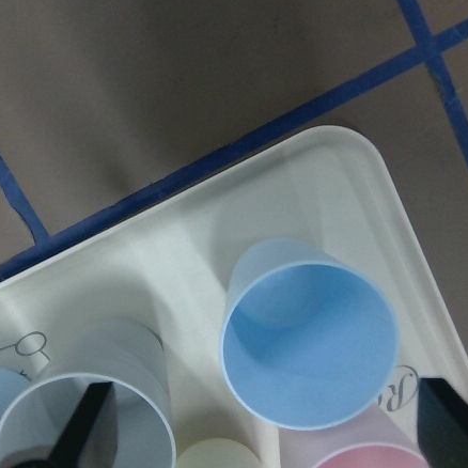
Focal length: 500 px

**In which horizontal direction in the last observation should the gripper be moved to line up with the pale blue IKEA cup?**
right

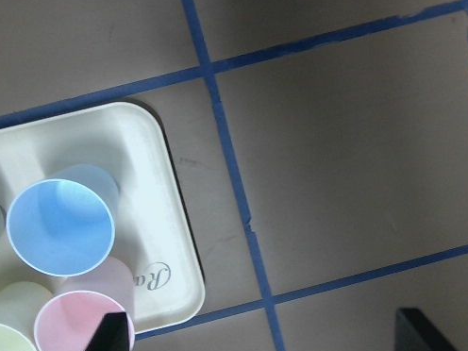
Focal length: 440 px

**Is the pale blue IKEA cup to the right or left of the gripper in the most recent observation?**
left

